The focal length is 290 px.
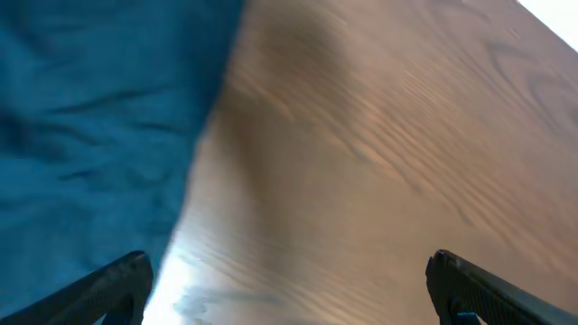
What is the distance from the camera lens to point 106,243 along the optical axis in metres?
0.253

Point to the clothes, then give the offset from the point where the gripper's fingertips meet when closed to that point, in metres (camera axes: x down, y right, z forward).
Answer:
[90, 107], offset (-0.082, -0.176, 0.161)

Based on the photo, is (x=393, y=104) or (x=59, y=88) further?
(x=393, y=104)

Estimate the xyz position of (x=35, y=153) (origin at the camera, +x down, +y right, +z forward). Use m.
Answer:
(-0.008, -0.211, 0.239)

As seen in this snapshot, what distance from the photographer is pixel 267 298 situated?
1.010 feet

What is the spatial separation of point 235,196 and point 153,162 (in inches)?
3.34

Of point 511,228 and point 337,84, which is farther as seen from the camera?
point 511,228

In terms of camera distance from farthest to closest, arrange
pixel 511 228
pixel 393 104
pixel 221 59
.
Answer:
pixel 511 228 > pixel 393 104 > pixel 221 59

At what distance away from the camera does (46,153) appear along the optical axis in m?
0.242

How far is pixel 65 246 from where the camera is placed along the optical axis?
24.2 cm

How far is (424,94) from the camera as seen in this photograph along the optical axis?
38.3 cm

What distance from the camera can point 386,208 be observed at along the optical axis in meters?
0.356

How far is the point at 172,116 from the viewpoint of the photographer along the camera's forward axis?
281mm

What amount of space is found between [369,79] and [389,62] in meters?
0.039

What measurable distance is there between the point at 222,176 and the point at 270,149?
0.058m

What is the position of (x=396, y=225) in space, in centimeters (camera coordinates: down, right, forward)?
(7.6, 12.8, 35.9)

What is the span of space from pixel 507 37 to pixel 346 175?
1.116ft

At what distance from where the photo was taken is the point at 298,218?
323 mm
